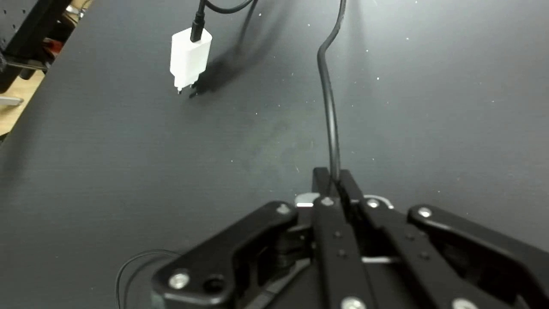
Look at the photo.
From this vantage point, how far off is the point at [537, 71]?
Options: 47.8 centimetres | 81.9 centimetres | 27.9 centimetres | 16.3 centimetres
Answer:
27.9 centimetres
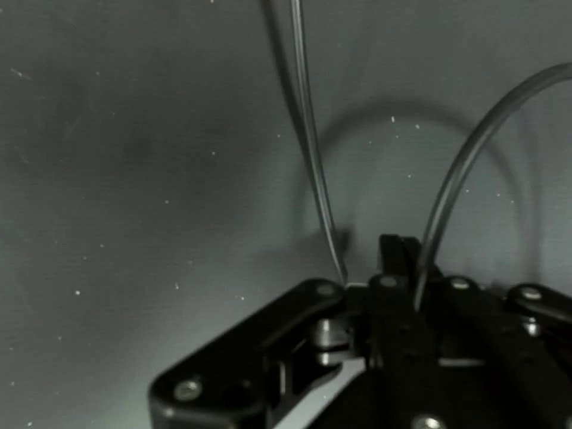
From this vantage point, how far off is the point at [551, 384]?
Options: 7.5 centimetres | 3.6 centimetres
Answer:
7.5 centimetres
